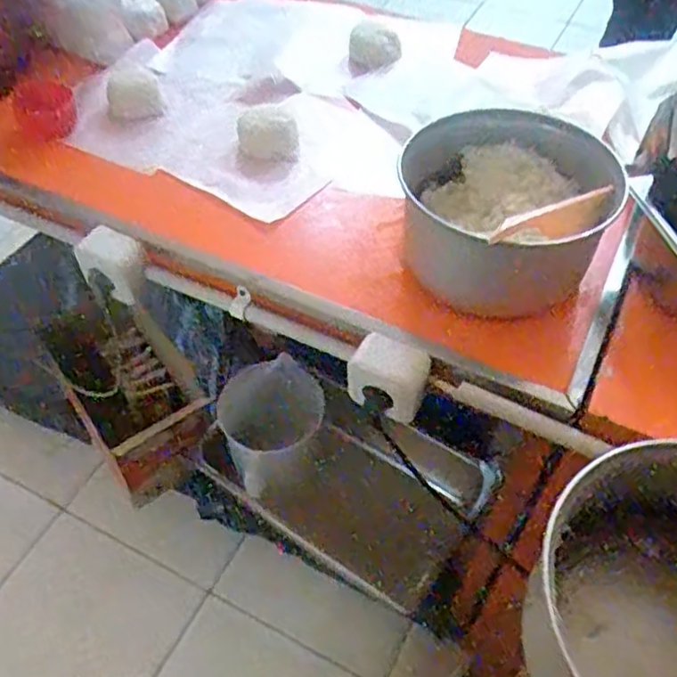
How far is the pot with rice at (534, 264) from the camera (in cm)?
77.2
